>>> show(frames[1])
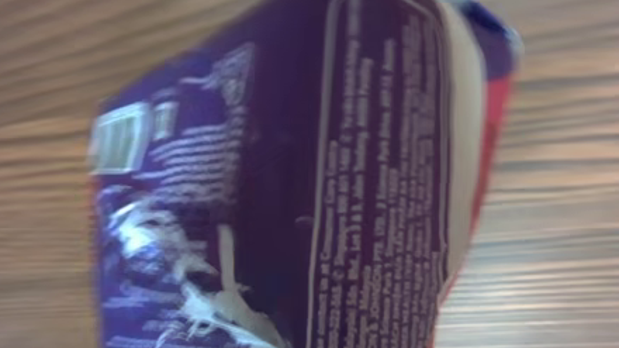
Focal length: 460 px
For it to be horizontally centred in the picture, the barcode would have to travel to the right.
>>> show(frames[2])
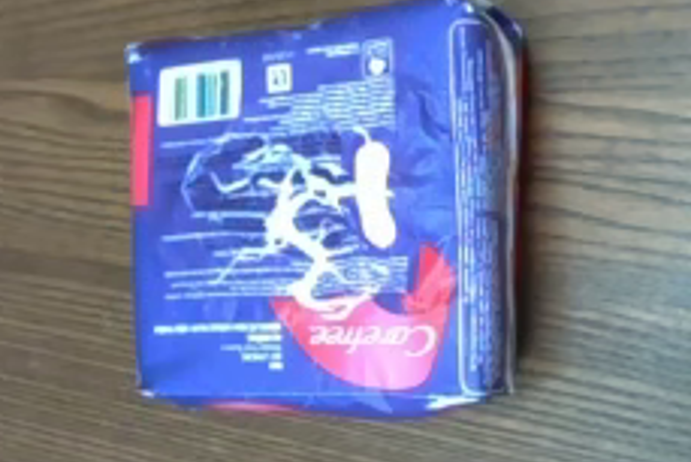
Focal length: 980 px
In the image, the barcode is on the left.
